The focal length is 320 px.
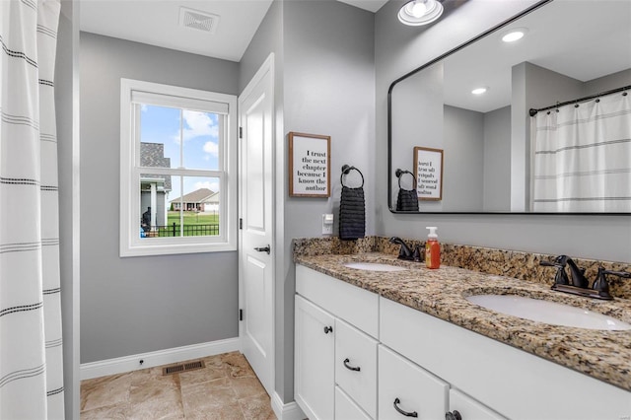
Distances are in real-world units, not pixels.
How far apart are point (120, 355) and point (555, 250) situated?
9.15 feet

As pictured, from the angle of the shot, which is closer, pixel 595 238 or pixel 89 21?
pixel 595 238

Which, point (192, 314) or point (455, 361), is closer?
point (455, 361)

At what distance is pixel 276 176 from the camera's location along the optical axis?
6.22 ft

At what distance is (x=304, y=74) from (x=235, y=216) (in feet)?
4.50

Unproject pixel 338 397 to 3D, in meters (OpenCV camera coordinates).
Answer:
(0.10, 0.83, 1.40)

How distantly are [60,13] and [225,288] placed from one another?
6.85ft

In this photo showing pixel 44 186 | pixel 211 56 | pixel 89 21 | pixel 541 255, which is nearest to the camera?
pixel 44 186

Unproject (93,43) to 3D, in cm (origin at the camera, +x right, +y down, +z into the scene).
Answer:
(-159, -119, 228)

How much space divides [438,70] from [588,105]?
75cm

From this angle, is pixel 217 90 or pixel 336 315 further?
pixel 217 90

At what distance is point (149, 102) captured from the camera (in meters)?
2.48

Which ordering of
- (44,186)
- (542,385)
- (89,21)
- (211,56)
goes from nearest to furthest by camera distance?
(542,385)
(44,186)
(89,21)
(211,56)

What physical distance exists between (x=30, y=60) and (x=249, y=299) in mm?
1963

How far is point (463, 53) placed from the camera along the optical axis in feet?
4.99

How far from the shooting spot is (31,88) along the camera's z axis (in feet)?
2.88

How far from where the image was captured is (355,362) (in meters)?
1.27

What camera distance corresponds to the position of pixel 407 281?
1183 millimetres

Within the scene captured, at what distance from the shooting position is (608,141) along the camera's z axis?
1.04 metres

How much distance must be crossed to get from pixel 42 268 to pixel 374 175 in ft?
5.53

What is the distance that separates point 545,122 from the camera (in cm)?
119

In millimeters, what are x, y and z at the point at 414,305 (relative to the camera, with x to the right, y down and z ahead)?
(299, 287, 959)

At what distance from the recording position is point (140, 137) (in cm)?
250
